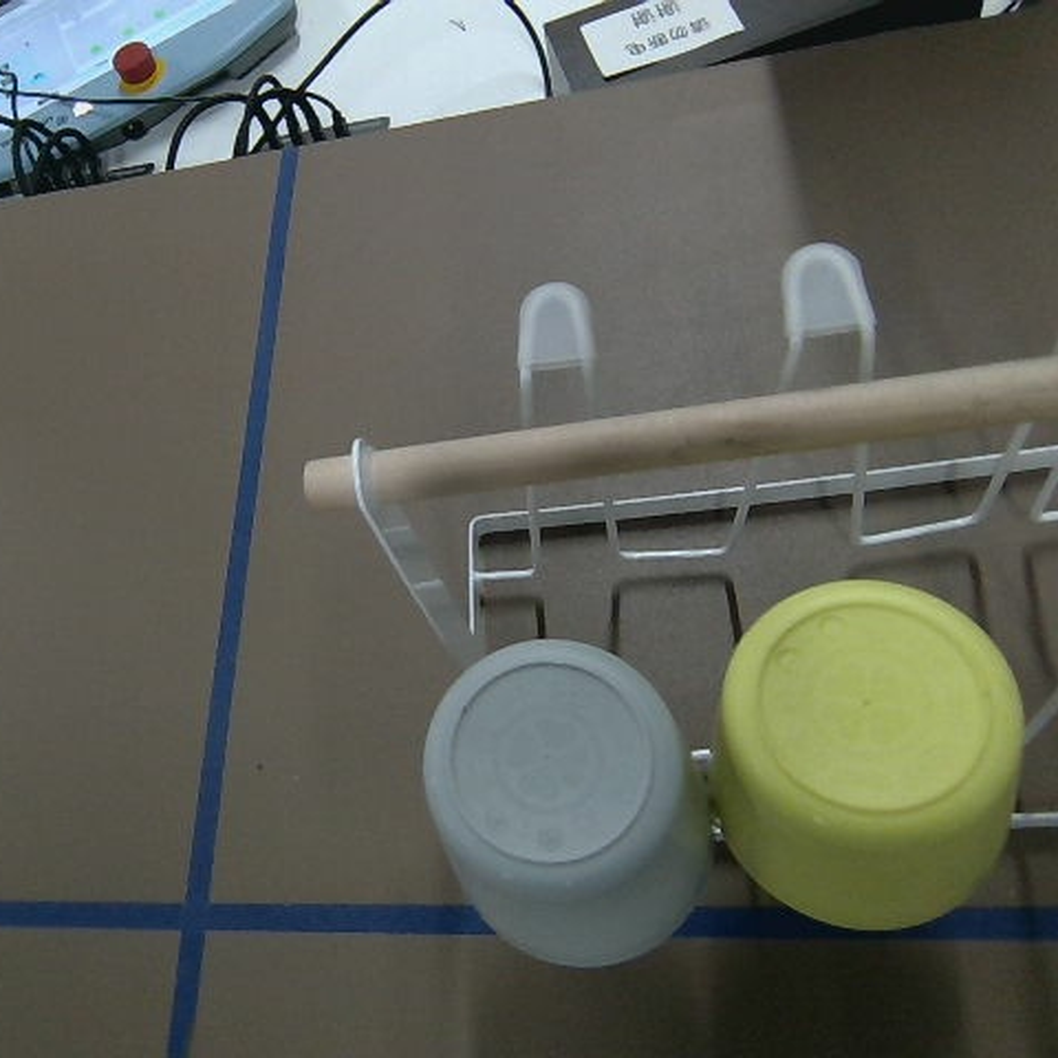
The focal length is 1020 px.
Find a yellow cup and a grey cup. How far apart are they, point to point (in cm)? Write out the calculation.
Yellow cup: at (869, 757), depth ≈ 20.3 cm
Grey cup: at (567, 801), depth ≈ 21.6 cm
Offset in the image plane ≈ 5.9 cm
Depth offset = 21.6 − 20.3 = 1.3 cm
Total distance = √(offset in the image plane² + depth offset²) = √(5.9² + 1.3²) = 6.0 cm
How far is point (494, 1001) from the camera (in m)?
0.349
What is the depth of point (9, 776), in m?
0.438
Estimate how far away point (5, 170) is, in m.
0.737
